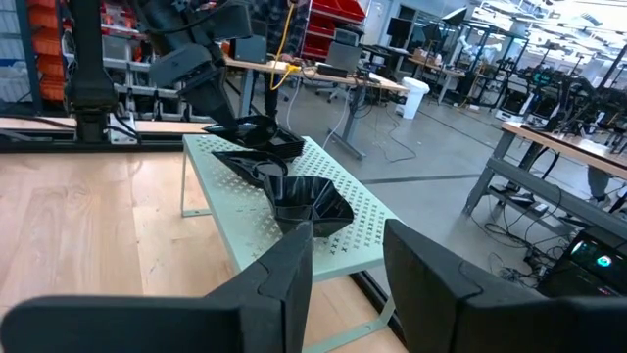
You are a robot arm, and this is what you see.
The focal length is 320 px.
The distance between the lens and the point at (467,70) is 529 cm.
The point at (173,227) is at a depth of 53 cm.
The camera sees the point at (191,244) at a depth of 50 cm.
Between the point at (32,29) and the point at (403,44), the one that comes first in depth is the point at (32,29).
